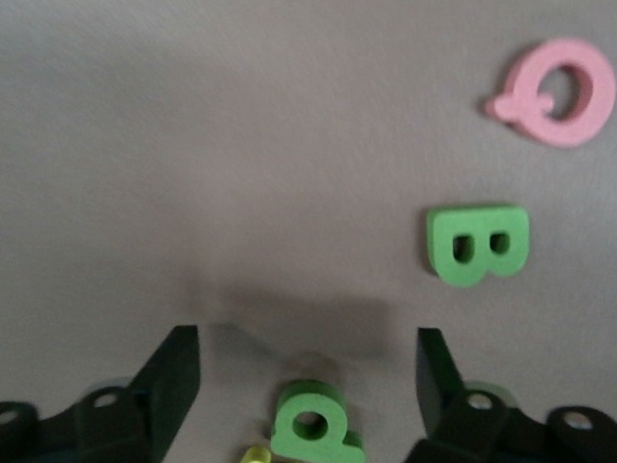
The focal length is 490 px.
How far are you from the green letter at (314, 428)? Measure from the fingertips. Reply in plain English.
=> The Euclidean distance from the gripper fingertips to the green letter at (314, 428) is 1.0 in.
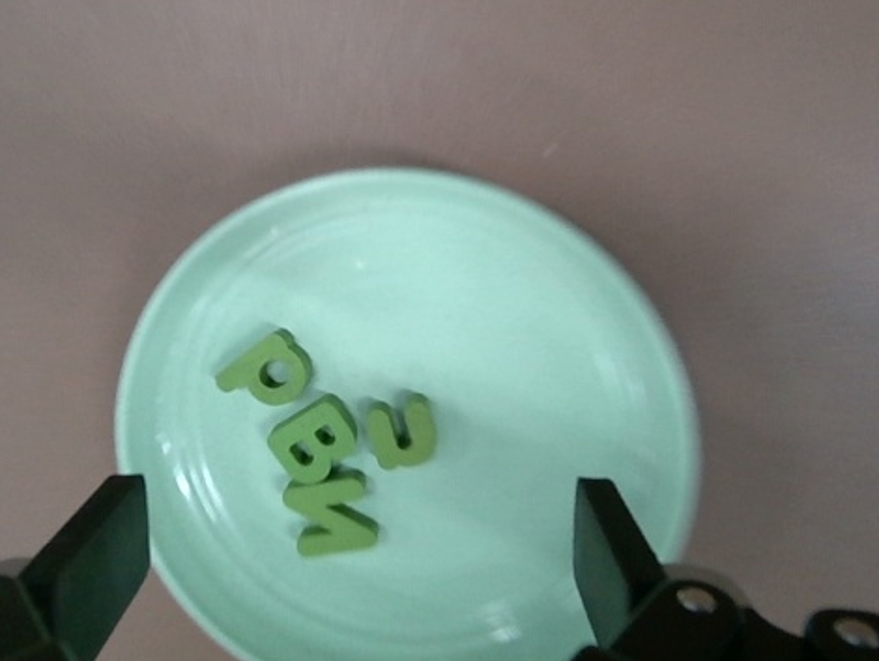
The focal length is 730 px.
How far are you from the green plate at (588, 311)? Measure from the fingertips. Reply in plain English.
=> The Euclidean distance from the gripper fingertips to the green plate at (588, 311) is 4.5 in.
